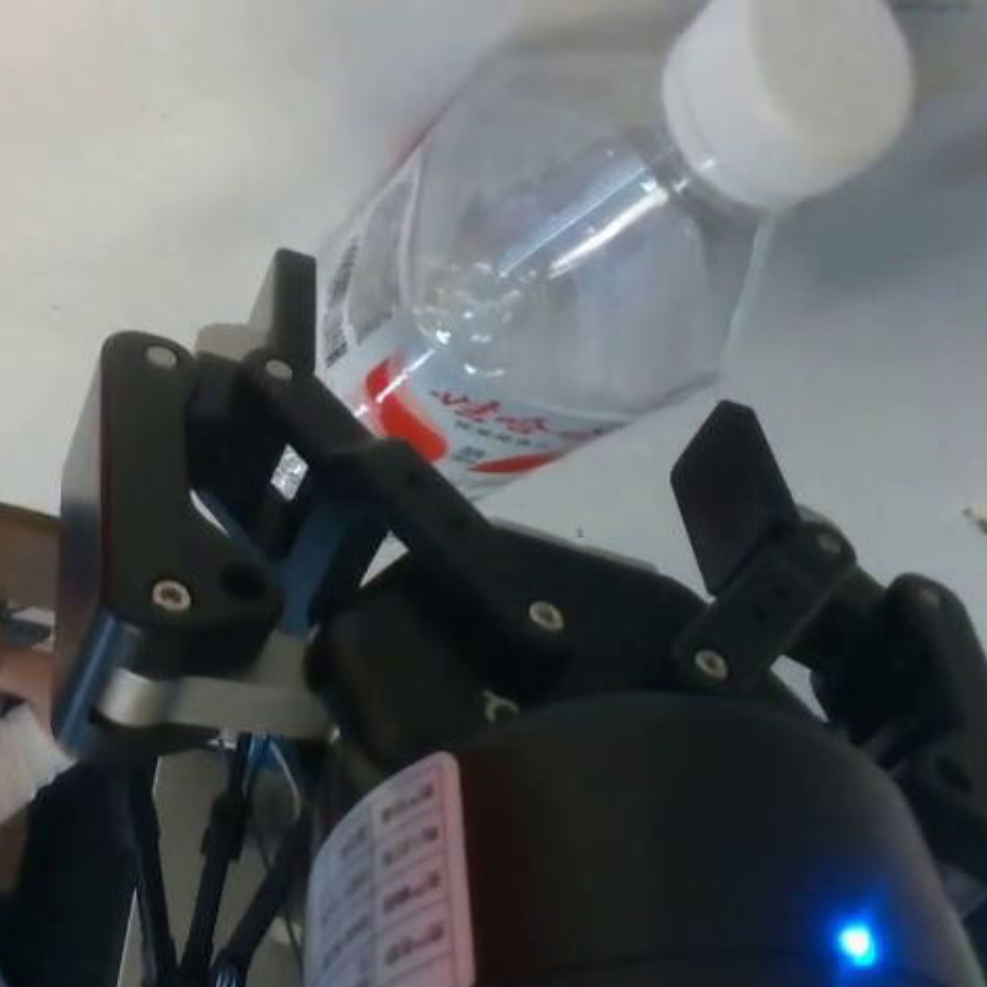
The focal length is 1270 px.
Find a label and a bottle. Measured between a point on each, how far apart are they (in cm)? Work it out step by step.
Label: at (400, 383), depth ≈ 24.6 cm
Bottle: at (540, 284), depth ≈ 21.6 cm
Offset in the image plane ≈ 2.6 cm
Depth offset = 24.6 - 21.6 = 3.0 cm
Total distance = √(offset in the image plane² + depth offset²) = √(2.6² + 3.0²) = 4.0 cm
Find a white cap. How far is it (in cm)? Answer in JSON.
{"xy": [786, 93], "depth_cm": 17.2}
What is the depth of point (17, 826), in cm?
351.3
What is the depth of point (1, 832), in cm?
347.4
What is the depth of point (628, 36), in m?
0.226
